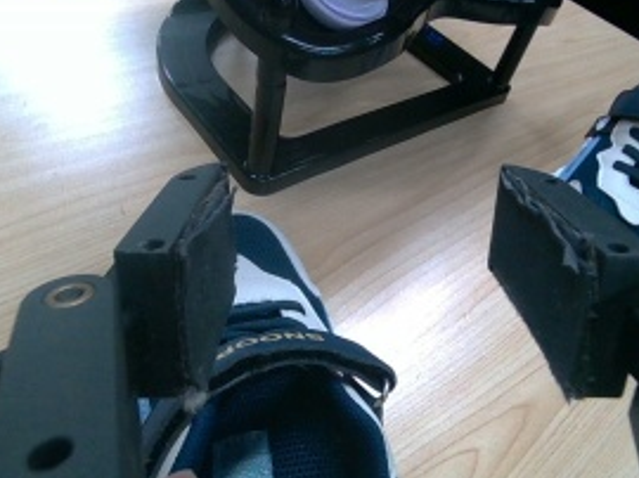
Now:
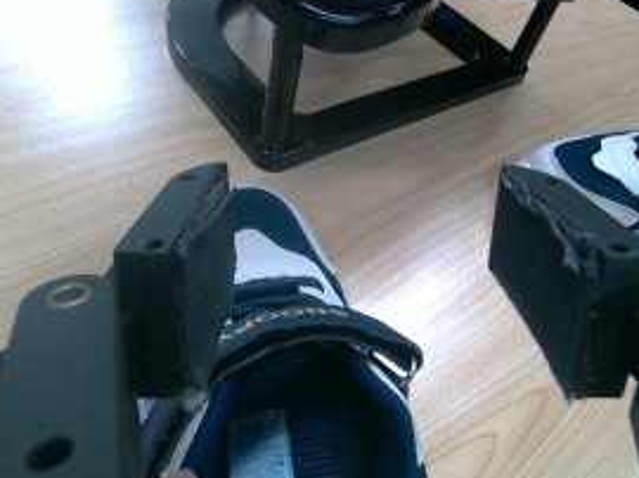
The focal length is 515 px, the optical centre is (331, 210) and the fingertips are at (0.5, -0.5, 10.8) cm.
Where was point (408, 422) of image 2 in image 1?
[380, 442]
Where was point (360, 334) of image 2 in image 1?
[336, 358]
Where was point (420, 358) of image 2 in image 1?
[393, 379]
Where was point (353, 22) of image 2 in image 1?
[334, 53]
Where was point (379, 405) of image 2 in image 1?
[354, 426]
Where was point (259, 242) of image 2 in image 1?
[243, 267]
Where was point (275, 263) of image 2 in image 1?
[259, 288]
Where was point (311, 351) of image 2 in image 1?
[290, 374]
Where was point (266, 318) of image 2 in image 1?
[245, 344]
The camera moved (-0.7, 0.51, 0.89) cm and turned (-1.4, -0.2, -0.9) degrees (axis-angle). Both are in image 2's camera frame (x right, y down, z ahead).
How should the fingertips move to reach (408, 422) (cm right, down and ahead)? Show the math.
In image 1: (380, 442)
Lens distortion: small
Without the rotation = (380, 442) rotated by (1.4, 0.2, 0.9) degrees = (378, 428)
Parallax in x = 378 - 408 = -30 px
Pixels from centre = 378 - 331 = 47 px
Depth = (focal length * move right - pixels from centre * move ahead) / parallax = (515 * (-0.7) - 47 * 0.89) / (-30) = (-360.5 - 41.83) / (-30) = -402.33 / (-30) = 13.4 cm
Right of the camera = (x - centre x) * depth / focal length = (408 - 331) * 13.4 / 515 = 2.0 cm
Down from the camera = (y - centre y) * depth / focal length = (422 - 210) * 13.4 / 515 = 5.5 cm
Offset = (right, down, depth) - fingertips = (2.0, 5.5, 13.4) - (0.5, -0.5, 10.8) = (1.5, 6.0, 2.6) cm
Would closing now pinch that exact spot? no
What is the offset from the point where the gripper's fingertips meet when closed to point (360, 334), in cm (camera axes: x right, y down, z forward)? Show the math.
In image 1: (336, 358)
Lens distortion: small
Without the rotation = (336, 358) rotated by (1.4, 0.2, 0.9) degrees = (336, 345)
Parallax in x = 336 - 360 = -24 px
Pixels from centre = 336 - 331 = 5 px
Depth = (focal length * move right - pixels from centre * move ahead) / parallax = (515 * (-0.7) - 5 * 0.89) / (-24) = (-360.5 - 4.45) / (-24) = -364.95 / (-24) = 15.2 cm
Right of the camera = (x - centre x) * depth / focal length = (360 - 331) * 15.2 / 515 = 0.9 cm
Down from the camera = (y - centre y) * depth / focal length = (334 - 210) * 15.2 / 515 = 3.7 cm
Offset = (right, down, depth) - fingertips = (0.9, 3.7, 15.2) - (0.5, -0.5, 10.8) = (0.4, 4.2, 4.4) cm
Would closing now pinch that exact spot? no
